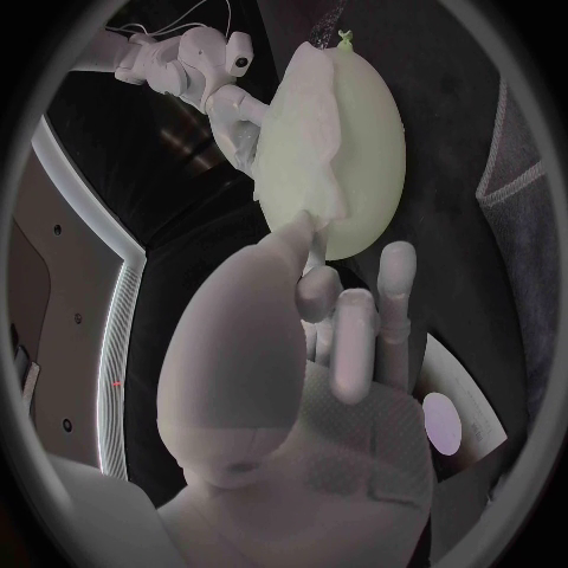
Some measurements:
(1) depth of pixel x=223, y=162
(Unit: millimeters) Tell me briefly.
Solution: About 828 mm from the camera.
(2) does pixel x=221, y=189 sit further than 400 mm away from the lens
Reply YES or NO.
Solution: YES
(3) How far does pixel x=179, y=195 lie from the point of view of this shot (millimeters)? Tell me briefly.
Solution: It's roughly 867 mm from the lens.
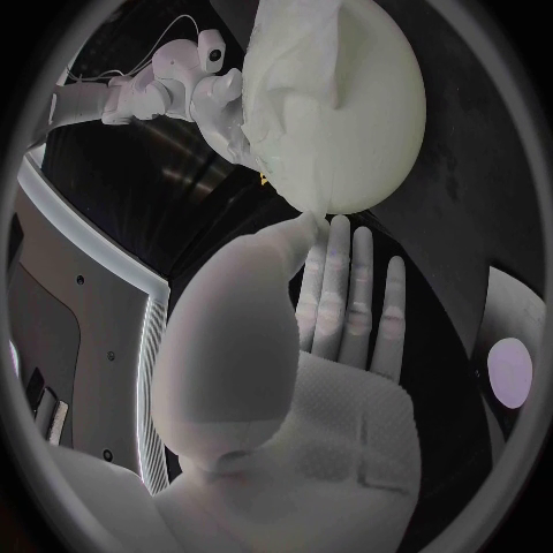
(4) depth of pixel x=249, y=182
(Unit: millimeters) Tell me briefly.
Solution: About 919 mm from the camera.
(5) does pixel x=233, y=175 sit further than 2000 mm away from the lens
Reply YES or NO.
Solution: NO
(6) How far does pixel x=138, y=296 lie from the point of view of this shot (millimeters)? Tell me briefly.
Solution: It's roughly 905 mm from the lens.
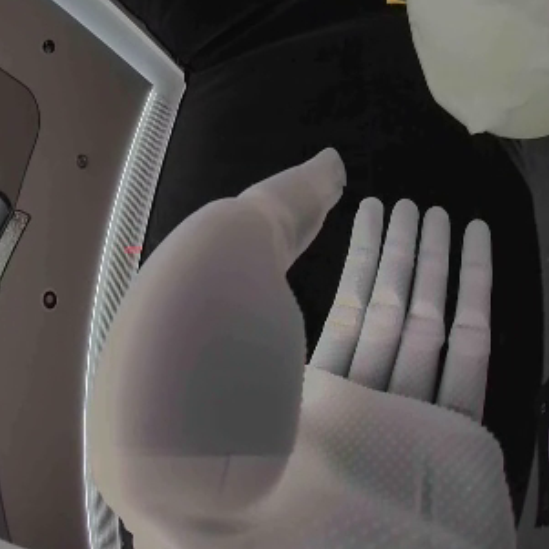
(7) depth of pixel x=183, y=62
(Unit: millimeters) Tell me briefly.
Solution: About 1130 mm from the camera.
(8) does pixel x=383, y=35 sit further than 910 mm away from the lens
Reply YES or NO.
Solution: NO
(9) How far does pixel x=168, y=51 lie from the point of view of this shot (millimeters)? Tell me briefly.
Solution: It's roughly 1056 mm from the lens.
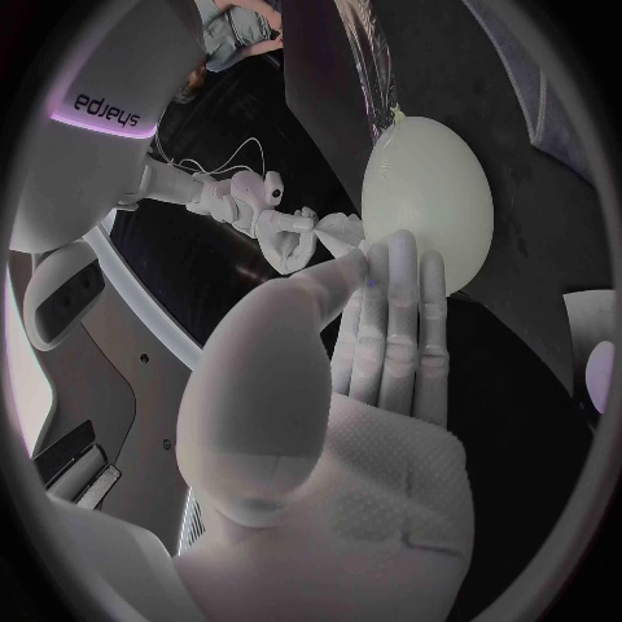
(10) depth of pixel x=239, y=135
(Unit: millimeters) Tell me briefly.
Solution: About 742 mm from the camera.
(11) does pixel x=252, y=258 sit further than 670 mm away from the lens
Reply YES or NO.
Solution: YES
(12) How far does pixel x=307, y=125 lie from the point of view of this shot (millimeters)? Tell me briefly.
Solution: It's roughly 433 mm from the lens.
